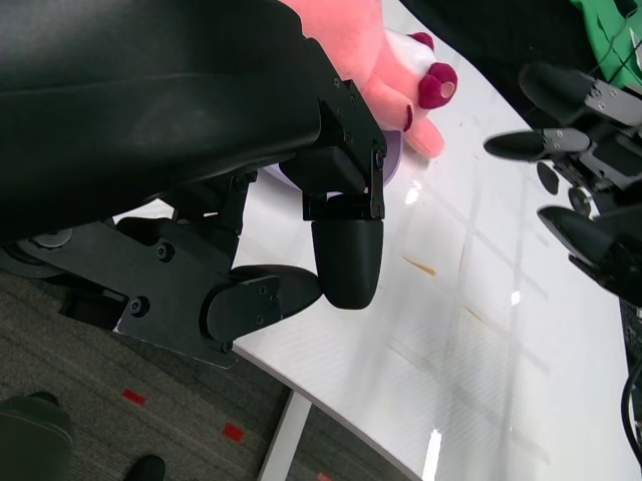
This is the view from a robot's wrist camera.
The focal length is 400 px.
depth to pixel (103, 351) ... 0.783 m
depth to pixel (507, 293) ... 0.454 m
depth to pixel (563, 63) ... 0.793 m
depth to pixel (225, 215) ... 0.122 m
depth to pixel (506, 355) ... 0.414 m
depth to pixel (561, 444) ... 0.419 m
